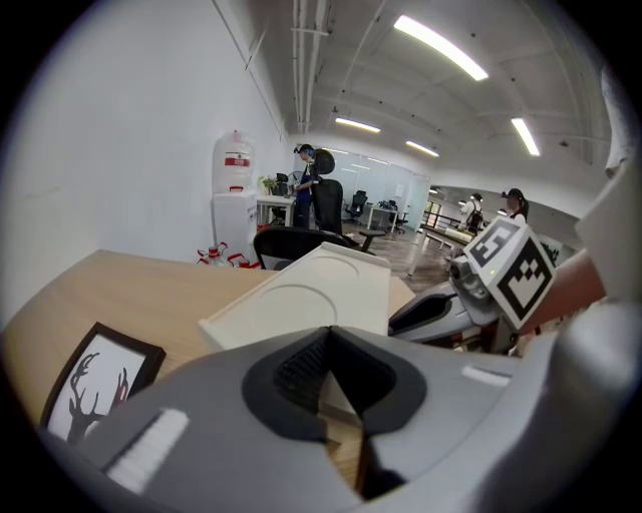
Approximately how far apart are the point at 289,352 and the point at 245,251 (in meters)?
1.298

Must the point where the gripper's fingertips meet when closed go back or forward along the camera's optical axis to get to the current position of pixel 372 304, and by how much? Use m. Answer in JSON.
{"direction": "forward", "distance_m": 0.054}

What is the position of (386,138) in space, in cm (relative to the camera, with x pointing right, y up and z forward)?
(201.8, 373.1, 391.0)

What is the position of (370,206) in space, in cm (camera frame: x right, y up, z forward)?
(144.6, 148.3, 440.1)

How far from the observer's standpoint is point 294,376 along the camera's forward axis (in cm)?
6.4

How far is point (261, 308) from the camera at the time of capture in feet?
0.428

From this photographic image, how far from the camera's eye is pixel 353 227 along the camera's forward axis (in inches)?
166.66

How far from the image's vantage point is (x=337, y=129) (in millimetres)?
3744

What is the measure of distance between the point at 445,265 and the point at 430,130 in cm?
405.3

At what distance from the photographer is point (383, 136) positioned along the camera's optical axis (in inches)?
152.57

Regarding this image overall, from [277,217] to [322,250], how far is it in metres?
3.252

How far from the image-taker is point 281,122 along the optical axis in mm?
2606

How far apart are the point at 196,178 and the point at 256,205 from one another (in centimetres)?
57.9

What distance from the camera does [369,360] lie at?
6.5cm

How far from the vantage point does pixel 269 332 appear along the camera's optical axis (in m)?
0.108

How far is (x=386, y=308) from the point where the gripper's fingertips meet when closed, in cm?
8.3

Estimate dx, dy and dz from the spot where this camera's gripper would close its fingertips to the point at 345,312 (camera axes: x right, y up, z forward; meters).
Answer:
(0.014, -0.005, 0.037)

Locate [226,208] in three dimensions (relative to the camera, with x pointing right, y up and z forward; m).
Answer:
(-0.744, 0.354, 1.011)

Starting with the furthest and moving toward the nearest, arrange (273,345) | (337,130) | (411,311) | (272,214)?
(337,130)
(272,214)
(411,311)
(273,345)

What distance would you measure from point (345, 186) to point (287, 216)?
10.957 feet

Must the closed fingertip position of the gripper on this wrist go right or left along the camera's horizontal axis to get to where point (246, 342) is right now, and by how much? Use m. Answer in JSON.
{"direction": "left", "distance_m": 0.064}

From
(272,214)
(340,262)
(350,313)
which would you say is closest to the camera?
(350,313)

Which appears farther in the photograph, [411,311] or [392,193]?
[392,193]

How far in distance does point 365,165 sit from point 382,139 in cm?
106.3

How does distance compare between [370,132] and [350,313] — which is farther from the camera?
[370,132]

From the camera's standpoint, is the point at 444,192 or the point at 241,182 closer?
the point at 241,182

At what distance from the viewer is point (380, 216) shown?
189.12 inches
